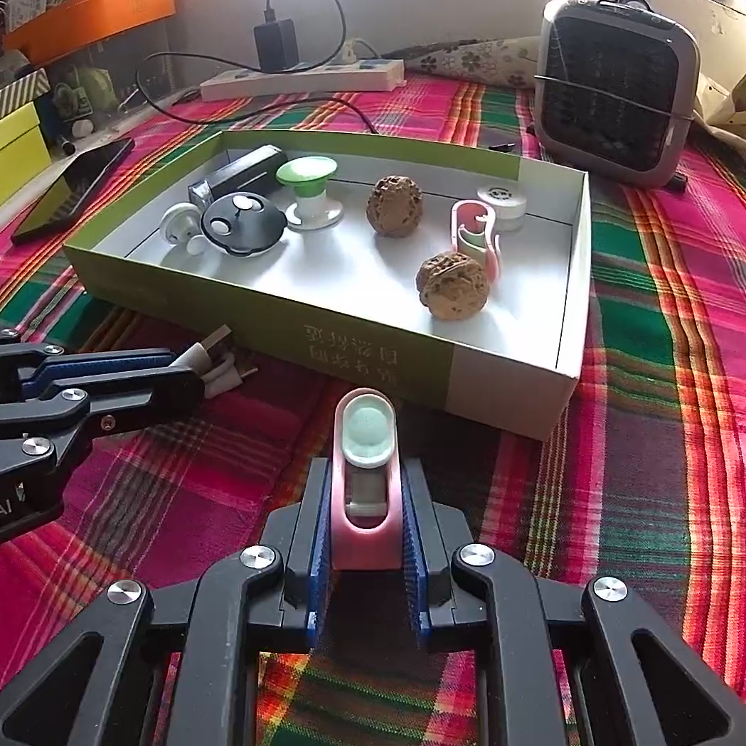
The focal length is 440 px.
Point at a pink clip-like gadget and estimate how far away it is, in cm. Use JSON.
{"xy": [365, 444], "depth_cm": 11.3}
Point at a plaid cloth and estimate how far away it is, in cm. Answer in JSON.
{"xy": [725, 464], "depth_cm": 12.2}
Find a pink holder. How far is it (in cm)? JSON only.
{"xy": [471, 220], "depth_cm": 20.1}
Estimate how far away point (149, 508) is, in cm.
13.3
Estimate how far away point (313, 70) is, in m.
0.427
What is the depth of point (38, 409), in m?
0.089
